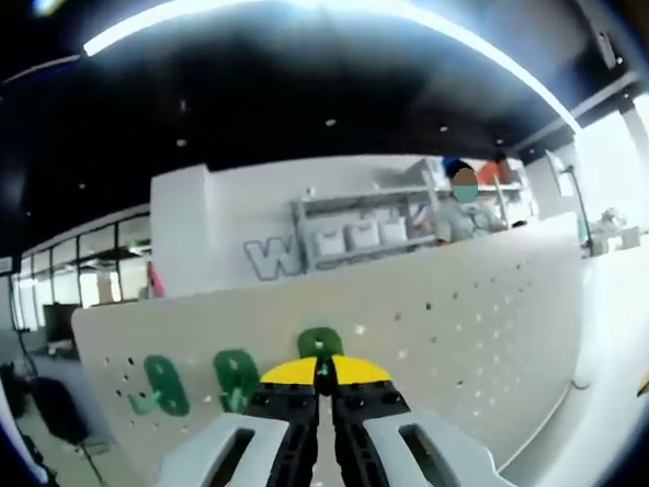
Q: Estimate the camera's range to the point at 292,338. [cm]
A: 13 centimeters.
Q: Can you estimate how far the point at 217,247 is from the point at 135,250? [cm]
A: 158 centimeters.
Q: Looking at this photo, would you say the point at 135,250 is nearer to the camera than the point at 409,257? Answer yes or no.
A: No.
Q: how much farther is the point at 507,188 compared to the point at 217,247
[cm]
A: 53 centimeters.
